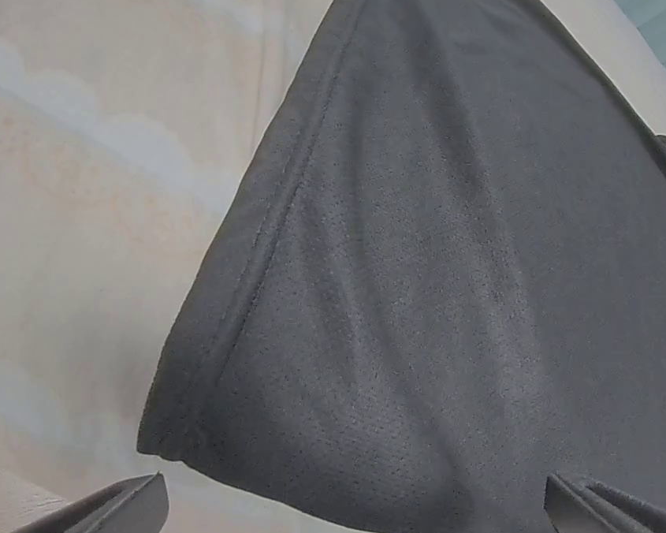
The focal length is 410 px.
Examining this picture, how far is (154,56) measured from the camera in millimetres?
120

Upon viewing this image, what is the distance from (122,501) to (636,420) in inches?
10.31

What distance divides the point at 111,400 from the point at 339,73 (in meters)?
0.139

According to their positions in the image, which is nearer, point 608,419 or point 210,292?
point 210,292

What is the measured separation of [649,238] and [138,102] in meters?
0.373

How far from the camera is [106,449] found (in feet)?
0.294

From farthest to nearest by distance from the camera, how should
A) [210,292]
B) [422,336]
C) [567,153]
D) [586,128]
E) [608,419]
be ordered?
[586,128] → [567,153] → [608,419] → [422,336] → [210,292]

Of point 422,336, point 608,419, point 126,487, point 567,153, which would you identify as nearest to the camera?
point 126,487

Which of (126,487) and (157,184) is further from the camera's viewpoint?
(157,184)

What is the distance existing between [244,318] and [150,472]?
0.156ft

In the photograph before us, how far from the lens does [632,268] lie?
0.250m

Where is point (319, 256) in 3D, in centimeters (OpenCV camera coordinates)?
(-0.4, -0.3, 12.1)

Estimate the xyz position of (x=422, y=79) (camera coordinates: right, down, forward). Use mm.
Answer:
(41, -89, 182)

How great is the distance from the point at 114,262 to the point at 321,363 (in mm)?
61

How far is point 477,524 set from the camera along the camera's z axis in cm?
12.9

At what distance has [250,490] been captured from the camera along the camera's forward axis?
0.103 m

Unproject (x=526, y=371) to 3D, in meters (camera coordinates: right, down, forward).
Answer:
(0.080, 0.043, 0.156)

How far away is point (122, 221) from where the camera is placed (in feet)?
0.330

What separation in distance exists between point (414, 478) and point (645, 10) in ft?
6.335

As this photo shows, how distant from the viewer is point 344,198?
0.435 feet

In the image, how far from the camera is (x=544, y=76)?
27.3 centimetres

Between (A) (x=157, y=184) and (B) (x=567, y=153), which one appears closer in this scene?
(A) (x=157, y=184)

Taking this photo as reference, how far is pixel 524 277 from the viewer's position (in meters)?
0.174
